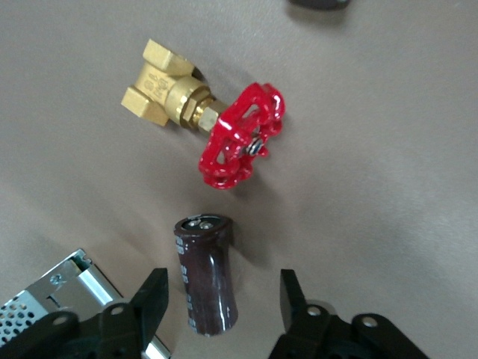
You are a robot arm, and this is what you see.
[request] Give me a length estimate for the dark cylindrical capacitor at column 203, row 235. Measure in mm.
[reply] ~65 mm
[request] Wider than 10 mm? I mean the dark cylindrical capacitor at column 203, row 235.
[reply] yes
[request] Does the dark cylindrical capacitor at column 203, row 235 or the red valve sit farther from the camera?
[reply] the dark cylindrical capacitor
